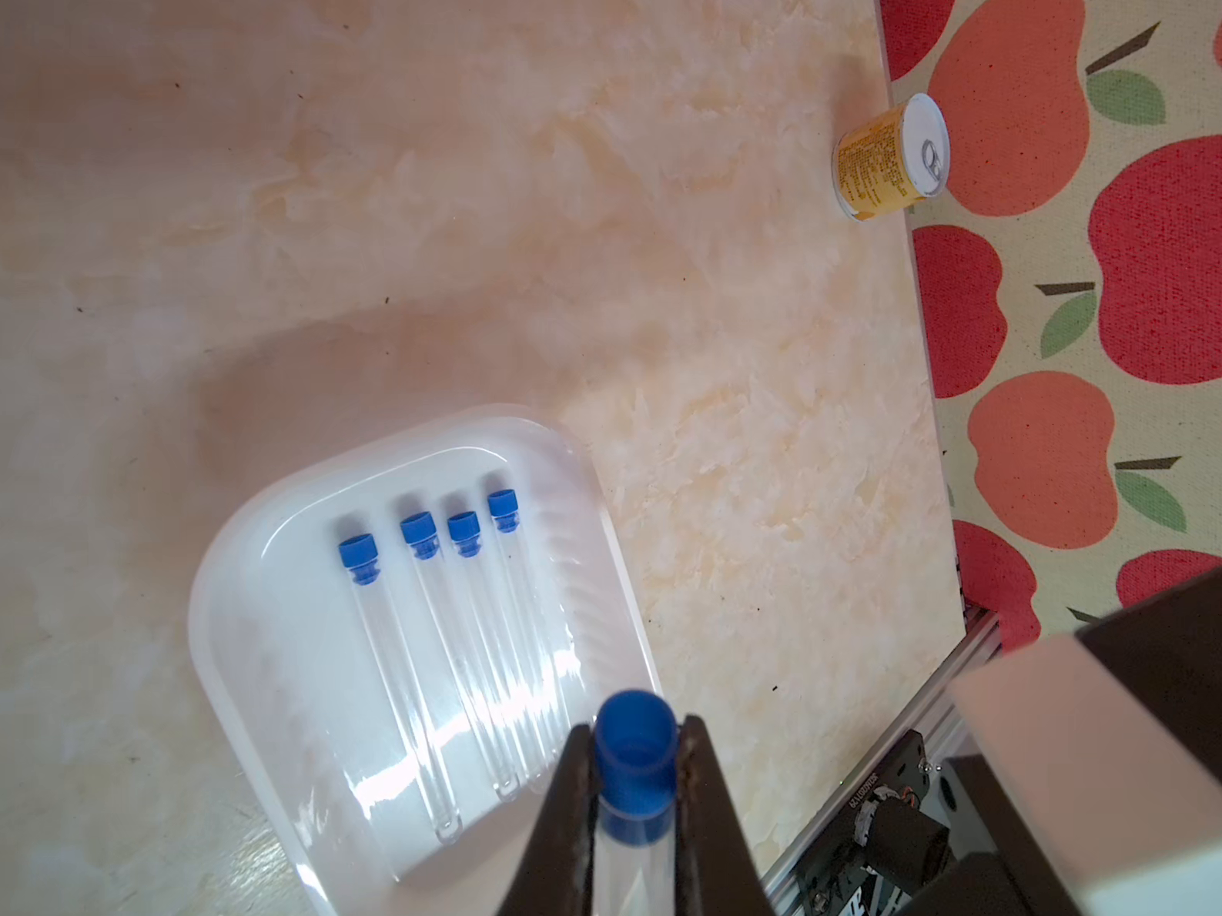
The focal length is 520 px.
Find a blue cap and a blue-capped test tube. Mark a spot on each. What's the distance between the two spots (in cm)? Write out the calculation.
Blue cap: at (638, 723), depth ≈ 9.0 cm
Blue-capped test tube: at (361, 553), depth ≈ 24.8 cm
Offset in the image plane ≈ 12.7 cm
Depth offset = 24.8 - 9.0 = 15.8 cm
Straight-line distance = √(offset in the image plane² + depth offset²) = √(12.7² + 15.8²) = 20.3 cm
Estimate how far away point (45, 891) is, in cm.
19.9
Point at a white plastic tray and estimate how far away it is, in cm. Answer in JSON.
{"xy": [279, 643], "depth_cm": 23.6}
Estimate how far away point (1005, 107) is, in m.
0.502
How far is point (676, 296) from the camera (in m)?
0.363
